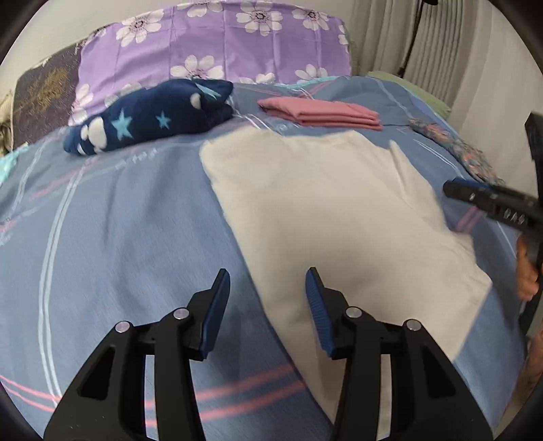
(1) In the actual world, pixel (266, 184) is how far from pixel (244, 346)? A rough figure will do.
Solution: 5 inches
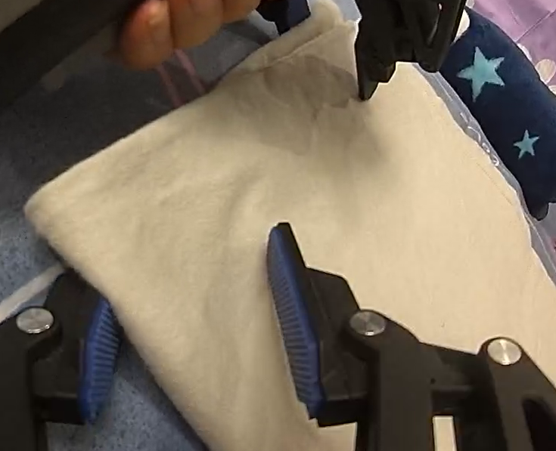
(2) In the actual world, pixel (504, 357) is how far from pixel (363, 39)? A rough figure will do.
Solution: 6 inches
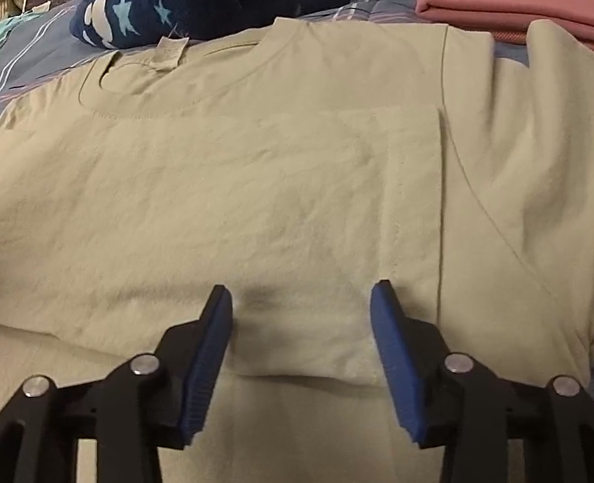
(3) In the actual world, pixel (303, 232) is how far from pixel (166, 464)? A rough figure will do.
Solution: 4 inches
